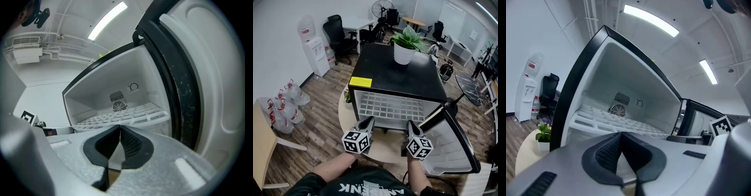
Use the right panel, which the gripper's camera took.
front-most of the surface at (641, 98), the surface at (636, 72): the surface at (636, 72)
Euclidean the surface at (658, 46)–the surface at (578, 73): 3.254 meters
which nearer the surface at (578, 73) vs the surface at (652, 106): the surface at (578, 73)
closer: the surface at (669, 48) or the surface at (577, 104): the surface at (577, 104)
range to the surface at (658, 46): 2.324 meters
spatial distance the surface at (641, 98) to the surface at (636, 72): 0.256 meters
